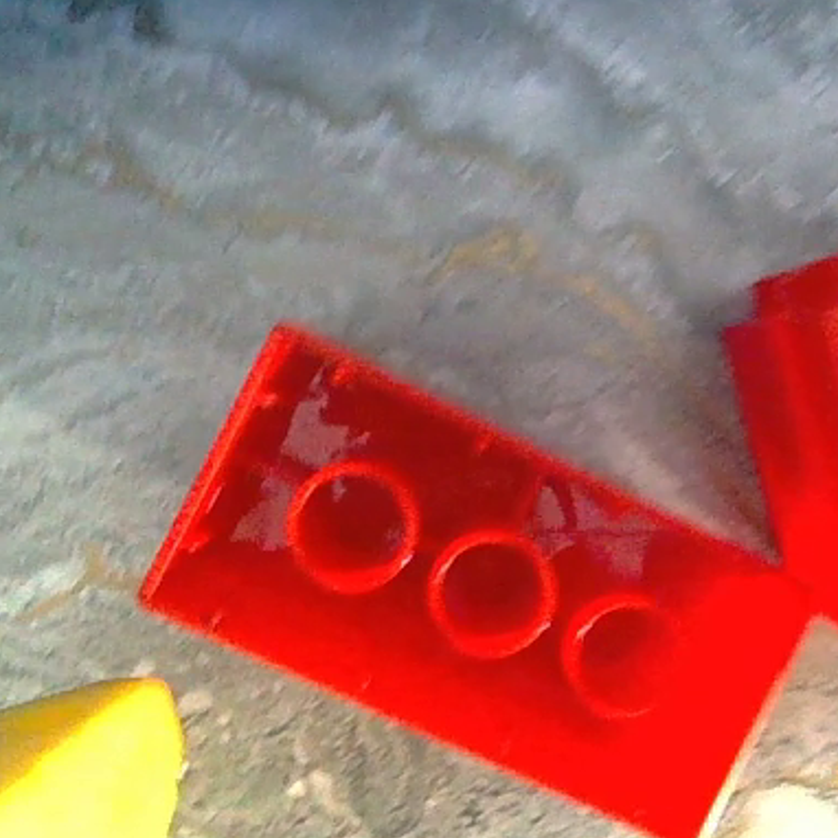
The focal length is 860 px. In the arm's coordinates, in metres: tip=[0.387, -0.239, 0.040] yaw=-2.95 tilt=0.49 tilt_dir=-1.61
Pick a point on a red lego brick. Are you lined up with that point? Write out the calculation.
Red lego brick: pixel (369, 538)
Spot straight below the gripper: (555, 726)
Offset right in the picture ≈ -0.020 m
Offset up in the picture ≈ 0.020 m
Picture right, in the arm's axes = (cos(yaw), sin(yaw)) = (cos(-2.95), sin(-2.95)) = (-0.982, -0.190)
Picture up, in the arm's axes = (-sin(yaw), cos(yaw)) = (0.190, -0.982)
Move = offset right · picture right + offset up · picture up = -0.020 · (-0.982, -0.190) + 0.020 · (0.190, -0.982) = (0.023, -0.016) m
Goal = tip + move = (0.387, -0.239) + (0.023, -0.016) = (0.410, -0.255) m
Length of the move = √(0.023² + (-0.016)²) = 0.028 m
Lined up (within 0.02 m)? 0.028 ≥ 0.02, so no
